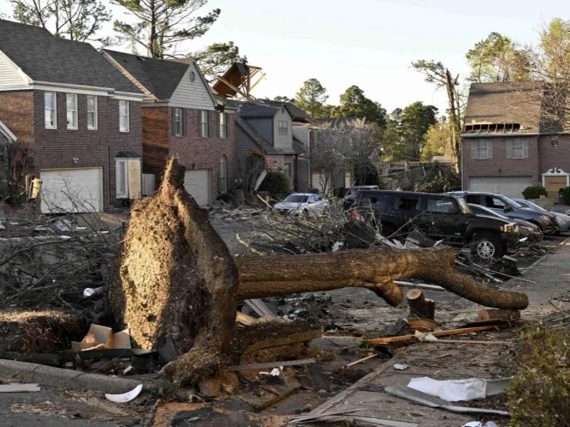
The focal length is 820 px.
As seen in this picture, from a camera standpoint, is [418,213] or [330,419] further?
[418,213]

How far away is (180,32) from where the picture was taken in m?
60.0

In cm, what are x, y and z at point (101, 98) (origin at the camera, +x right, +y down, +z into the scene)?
(-831, -520, 3704)

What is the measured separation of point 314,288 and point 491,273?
899cm

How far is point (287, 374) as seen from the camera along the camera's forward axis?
8968 millimetres

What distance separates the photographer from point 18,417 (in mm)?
7309

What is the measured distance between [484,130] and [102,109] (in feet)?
87.4

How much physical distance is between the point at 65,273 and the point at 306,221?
7099mm

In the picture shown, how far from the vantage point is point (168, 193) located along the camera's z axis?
31.4ft

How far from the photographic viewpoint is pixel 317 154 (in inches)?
2283

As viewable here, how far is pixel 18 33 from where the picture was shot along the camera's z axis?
35603 millimetres

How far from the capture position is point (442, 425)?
6962mm

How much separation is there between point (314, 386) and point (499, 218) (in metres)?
13.2

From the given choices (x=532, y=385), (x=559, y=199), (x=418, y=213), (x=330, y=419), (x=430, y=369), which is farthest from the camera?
(x=559, y=199)

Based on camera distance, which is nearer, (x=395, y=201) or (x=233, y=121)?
(x=395, y=201)

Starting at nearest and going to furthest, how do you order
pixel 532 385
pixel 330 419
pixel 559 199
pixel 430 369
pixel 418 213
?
pixel 532 385, pixel 330 419, pixel 430 369, pixel 418 213, pixel 559 199

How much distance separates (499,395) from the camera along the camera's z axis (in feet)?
25.2

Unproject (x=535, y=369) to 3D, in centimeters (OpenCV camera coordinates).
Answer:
(175, 109, 583)

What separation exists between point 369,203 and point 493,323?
10059mm

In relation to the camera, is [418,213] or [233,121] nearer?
[418,213]

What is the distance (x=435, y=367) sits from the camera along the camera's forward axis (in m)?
9.21

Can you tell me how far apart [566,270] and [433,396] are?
12.4 m

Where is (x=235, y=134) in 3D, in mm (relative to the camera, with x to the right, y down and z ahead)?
(-3131, -5012, 52015)
